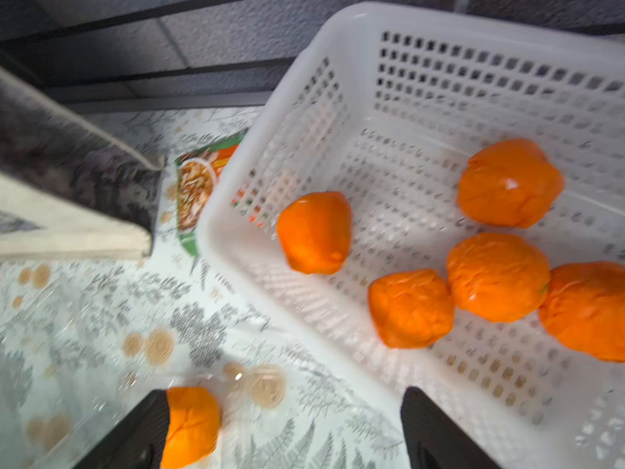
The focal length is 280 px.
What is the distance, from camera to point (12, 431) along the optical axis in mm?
331

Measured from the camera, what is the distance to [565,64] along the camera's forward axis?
223mm

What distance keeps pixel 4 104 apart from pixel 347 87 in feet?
1.088

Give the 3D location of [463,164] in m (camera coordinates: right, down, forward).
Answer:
(0.150, -0.066, 0.309)

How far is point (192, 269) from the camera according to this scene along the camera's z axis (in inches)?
13.73

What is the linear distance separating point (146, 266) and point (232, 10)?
31.8 centimetres

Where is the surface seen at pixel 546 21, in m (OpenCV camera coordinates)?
(0.221, -0.190, 0.306)

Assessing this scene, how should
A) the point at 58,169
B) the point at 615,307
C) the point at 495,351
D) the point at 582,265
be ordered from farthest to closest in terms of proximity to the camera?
the point at 58,169 → the point at 495,351 → the point at 582,265 → the point at 615,307

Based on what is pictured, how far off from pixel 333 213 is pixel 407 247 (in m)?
0.091

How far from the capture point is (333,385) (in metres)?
0.278

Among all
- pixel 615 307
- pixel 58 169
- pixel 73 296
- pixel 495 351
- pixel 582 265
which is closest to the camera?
pixel 615 307

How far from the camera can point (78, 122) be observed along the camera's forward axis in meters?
0.279

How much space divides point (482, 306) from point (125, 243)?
0.421 m

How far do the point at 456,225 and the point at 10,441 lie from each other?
0.600 meters

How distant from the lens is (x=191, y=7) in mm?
337

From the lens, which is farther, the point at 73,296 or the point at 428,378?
the point at 73,296

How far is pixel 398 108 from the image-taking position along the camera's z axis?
0.321 metres

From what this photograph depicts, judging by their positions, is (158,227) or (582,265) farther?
(158,227)

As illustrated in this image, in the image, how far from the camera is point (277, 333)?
0.304 metres

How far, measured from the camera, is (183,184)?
15.04 inches

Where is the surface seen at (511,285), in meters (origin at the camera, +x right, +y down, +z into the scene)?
(0.139, 0.034, 0.219)

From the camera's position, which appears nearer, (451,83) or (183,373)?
(451,83)

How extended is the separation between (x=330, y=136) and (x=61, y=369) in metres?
0.452
